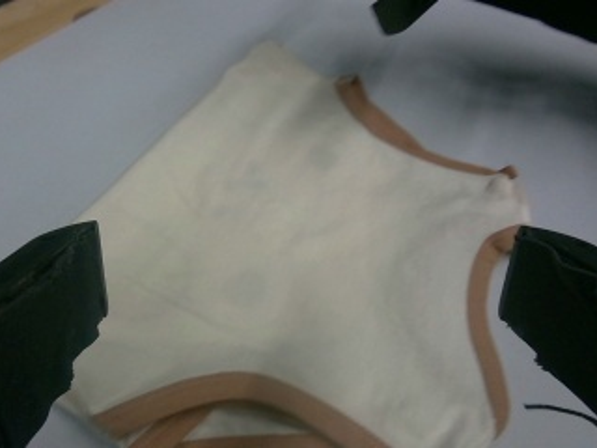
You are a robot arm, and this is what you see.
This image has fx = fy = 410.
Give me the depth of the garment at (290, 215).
Depth: 24.3 cm.

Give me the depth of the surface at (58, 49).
Depth: 30.5 cm.

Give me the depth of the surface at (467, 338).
Depth: 21.5 cm.

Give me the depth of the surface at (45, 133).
Depth: 25.0 cm.

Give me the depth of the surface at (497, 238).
Depth: 26.0 cm.

